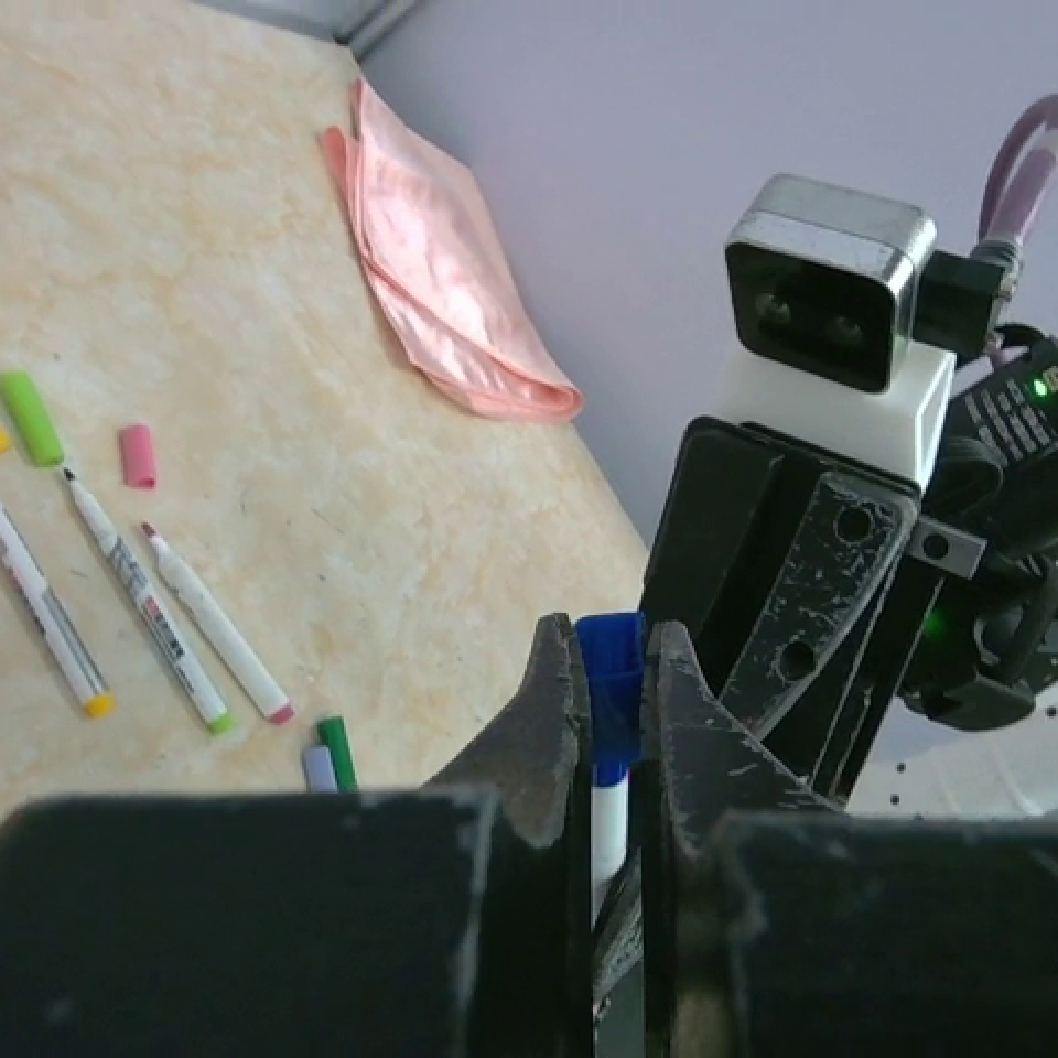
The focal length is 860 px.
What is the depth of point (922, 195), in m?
0.740
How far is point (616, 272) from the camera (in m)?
0.845
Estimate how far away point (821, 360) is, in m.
0.202
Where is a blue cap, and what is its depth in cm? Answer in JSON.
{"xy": [611, 638], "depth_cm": 13.0}
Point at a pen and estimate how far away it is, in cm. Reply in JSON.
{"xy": [82, 673], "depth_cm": 33.8}
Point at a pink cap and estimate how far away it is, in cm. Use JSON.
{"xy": [135, 439], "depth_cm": 40.7}
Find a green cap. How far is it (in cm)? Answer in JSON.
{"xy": [18, 391], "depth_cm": 36.6}
